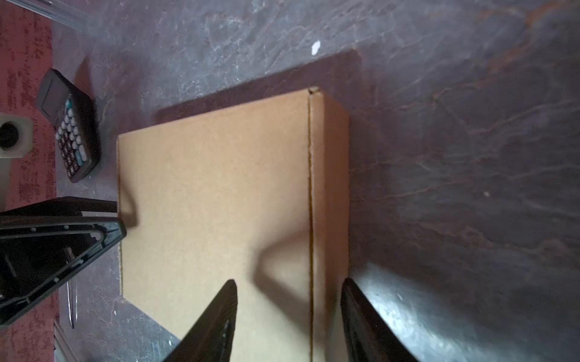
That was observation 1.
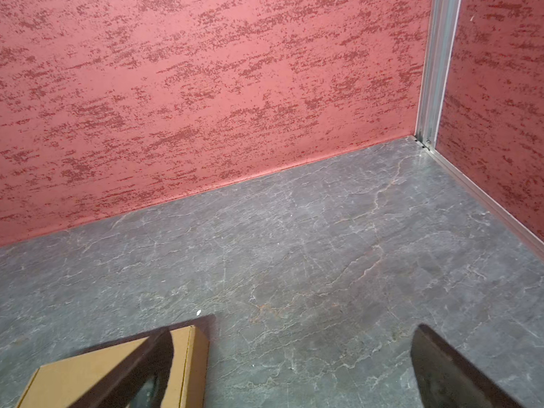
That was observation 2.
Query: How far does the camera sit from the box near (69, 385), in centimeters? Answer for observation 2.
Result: Somewhere near 29.2 cm.
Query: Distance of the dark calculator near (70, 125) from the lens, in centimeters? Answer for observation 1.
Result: 32.4 cm, roughly.
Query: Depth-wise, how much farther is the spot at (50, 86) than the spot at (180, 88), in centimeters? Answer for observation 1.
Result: It's 12.2 cm farther away.
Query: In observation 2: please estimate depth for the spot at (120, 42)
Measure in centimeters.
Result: 41.7 cm or so.
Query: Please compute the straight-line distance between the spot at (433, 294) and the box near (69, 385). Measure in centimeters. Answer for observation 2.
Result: Somewhere around 43.2 cm.
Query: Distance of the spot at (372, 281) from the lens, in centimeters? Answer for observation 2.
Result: I'd say 31.9 cm.
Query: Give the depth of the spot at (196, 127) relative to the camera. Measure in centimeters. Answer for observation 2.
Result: Close to 51.2 cm.
